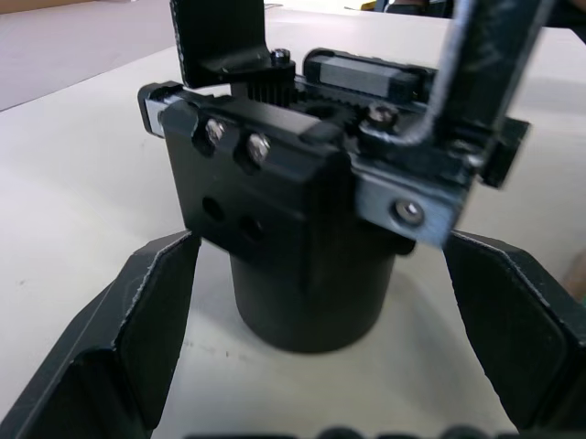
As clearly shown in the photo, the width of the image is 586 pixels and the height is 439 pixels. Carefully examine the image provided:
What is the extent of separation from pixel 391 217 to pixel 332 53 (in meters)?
0.05

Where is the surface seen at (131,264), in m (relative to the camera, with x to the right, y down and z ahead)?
(-0.032, 0.009, 0.071)

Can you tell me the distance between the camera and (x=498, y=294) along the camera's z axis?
2.86 inches

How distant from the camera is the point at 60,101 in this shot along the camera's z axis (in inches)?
9.17

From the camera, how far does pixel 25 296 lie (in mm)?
110

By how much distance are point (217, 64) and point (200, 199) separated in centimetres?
3.2

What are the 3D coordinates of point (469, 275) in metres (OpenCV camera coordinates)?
(0.041, 0.014, 0.084)

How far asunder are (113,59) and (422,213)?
298 millimetres

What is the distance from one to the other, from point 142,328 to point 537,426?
7.2 cm

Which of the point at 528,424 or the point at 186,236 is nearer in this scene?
the point at 528,424

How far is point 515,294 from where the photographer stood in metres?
0.07

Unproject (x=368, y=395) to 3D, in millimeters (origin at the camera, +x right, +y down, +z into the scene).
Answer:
(20, 46, 93)

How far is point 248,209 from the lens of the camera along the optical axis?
0.228ft

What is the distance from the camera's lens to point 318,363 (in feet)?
0.33

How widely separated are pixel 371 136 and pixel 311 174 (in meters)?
0.01

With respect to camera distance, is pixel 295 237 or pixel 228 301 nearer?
pixel 295 237

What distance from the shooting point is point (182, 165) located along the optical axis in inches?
3.02

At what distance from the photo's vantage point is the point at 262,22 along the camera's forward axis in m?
0.09

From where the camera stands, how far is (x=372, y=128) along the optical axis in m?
0.07

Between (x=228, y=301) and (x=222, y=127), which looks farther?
(x=228, y=301)

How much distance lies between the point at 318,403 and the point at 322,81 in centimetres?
8.1
